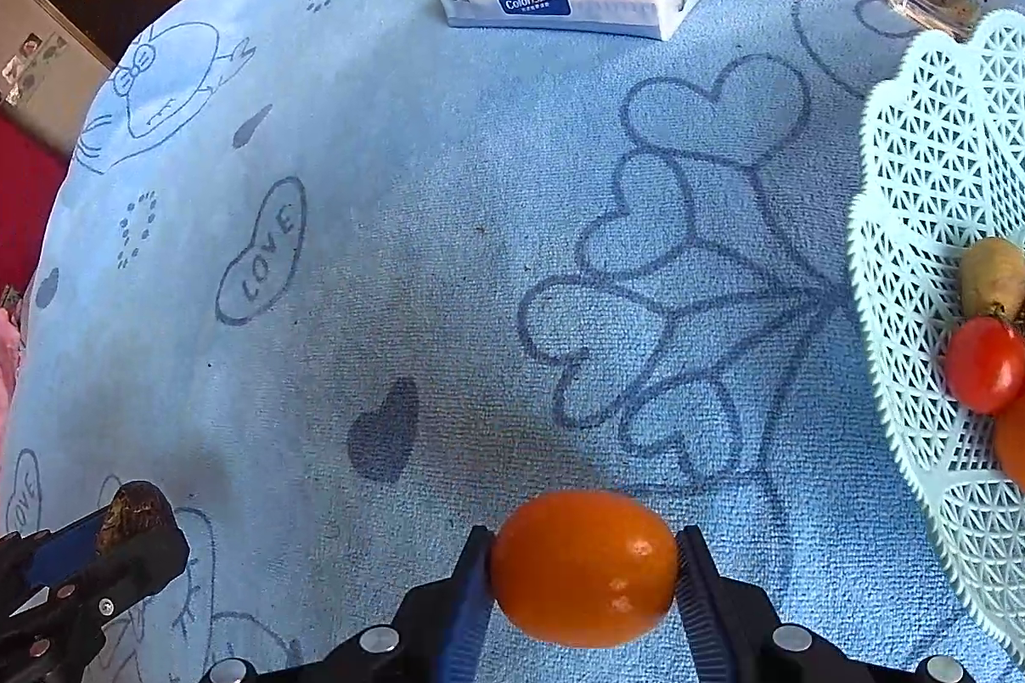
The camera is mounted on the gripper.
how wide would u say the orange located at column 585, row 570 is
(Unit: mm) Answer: 39 millimeters
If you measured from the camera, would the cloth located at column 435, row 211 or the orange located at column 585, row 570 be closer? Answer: The orange
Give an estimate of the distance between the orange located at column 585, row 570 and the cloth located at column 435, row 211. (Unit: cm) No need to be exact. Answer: 16 centimeters
